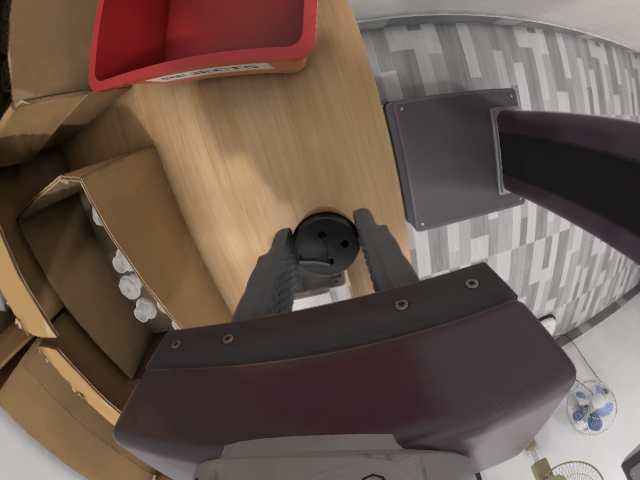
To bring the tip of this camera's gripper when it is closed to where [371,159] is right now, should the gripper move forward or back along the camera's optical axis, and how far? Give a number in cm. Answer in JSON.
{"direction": "forward", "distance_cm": 2.7}

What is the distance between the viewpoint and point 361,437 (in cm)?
3.4

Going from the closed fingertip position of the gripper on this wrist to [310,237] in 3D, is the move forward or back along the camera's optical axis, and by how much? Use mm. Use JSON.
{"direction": "back", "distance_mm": 23}

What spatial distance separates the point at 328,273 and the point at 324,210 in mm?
41

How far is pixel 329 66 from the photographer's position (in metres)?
0.18

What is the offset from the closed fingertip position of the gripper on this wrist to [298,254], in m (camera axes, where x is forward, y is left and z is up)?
(-0.012, 0.018, -0.013)

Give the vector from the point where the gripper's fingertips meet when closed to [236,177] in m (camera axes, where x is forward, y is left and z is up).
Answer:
(0.034, 0.076, 0.050)

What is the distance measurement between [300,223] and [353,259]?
4.0 centimetres

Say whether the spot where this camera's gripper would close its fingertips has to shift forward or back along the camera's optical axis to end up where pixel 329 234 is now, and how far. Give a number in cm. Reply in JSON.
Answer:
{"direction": "back", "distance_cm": 2.4}

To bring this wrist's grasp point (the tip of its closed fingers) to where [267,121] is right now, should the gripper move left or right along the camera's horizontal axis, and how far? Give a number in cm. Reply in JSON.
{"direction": "left", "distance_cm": 4.7}

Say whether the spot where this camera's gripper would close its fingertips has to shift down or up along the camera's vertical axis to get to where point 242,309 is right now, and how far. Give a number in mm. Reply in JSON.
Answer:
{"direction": "down", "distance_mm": 32}

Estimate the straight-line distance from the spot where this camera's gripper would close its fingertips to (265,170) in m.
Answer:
0.08

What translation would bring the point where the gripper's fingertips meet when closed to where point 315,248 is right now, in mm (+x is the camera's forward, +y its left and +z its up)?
(-20, 7, -9)

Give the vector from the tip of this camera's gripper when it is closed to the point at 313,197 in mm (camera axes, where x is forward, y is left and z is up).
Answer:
(41, 9, 32)

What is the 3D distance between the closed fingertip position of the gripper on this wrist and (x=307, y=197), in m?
0.05

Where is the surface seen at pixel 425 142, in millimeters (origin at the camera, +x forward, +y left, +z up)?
(665, -291, 269)

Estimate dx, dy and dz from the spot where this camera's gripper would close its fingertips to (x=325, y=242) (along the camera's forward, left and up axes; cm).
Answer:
(-2.2, 0.1, -0.6)

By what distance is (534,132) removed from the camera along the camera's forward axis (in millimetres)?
463

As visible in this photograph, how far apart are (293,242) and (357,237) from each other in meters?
0.04

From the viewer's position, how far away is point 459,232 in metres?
1.03
